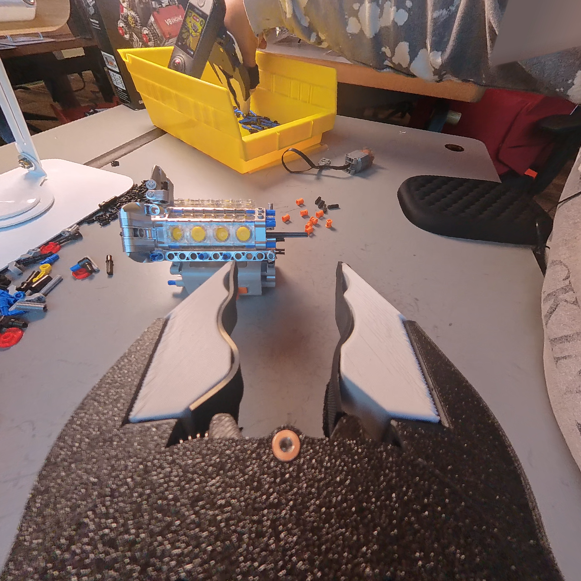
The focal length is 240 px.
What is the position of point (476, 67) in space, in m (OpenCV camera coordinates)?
(0.235, -0.282, 0.308)

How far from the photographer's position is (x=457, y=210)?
300 millimetres

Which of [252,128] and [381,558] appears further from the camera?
[252,128]

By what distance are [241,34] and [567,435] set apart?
59.3 centimetres

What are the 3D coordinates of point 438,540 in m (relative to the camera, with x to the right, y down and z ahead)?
(0.024, 0.041, 0.040)

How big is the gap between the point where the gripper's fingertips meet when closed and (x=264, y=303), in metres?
0.076

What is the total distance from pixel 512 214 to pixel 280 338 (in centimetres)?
32.8

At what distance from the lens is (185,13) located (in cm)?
33.0

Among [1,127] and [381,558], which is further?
[1,127]

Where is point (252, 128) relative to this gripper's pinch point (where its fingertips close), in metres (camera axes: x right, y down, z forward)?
(-0.071, -0.288, 0.303)

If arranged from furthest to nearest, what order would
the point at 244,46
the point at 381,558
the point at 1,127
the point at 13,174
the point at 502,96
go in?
the point at 1,127 → the point at 502,96 → the point at 244,46 → the point at 13,174 → the point at 381,558

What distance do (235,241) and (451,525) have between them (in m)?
0.172

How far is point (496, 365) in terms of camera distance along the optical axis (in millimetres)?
194

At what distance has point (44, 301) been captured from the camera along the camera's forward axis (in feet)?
0.679

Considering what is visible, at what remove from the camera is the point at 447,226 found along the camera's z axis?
0.292 meters

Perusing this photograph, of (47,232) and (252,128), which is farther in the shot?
(252,128)

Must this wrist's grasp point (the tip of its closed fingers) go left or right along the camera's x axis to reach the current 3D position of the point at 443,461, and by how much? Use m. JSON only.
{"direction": "right", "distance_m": 0.033}

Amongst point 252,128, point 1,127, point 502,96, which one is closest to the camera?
point 252,128

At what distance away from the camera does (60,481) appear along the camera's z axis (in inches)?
1.96

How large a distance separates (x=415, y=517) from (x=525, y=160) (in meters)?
1.204

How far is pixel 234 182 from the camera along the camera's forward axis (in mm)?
352

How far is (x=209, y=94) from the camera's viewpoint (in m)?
0.298

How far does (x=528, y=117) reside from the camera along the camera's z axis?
28.10 inches

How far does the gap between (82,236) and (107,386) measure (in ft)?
0.895

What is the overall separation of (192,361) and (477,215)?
0.356m

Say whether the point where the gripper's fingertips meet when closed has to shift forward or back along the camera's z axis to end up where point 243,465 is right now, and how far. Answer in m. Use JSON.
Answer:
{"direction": "back", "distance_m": 0.104}

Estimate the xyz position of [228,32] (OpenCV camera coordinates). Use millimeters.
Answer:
(-90, -376, 356)
